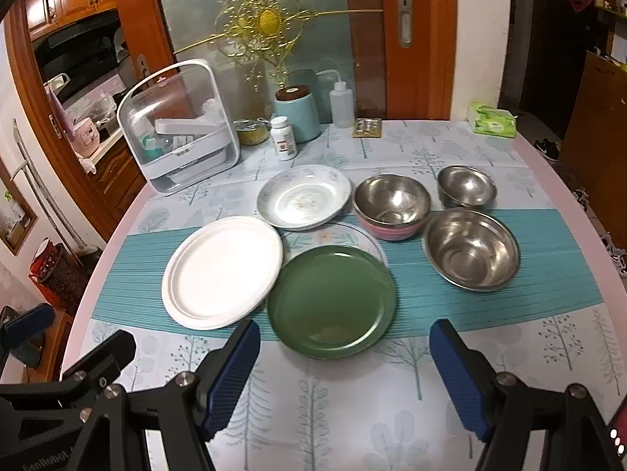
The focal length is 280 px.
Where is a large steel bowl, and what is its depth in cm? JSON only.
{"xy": [472, 250], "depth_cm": 40.8}
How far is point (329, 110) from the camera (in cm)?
70.7
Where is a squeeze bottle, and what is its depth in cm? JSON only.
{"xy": [342, 103], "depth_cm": 65.3}
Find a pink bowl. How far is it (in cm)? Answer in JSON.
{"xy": [391, 207], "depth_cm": 44.2}
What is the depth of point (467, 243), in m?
0.411
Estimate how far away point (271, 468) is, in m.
0.241
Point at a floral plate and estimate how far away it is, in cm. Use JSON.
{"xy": [335, 236], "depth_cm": 45.8}
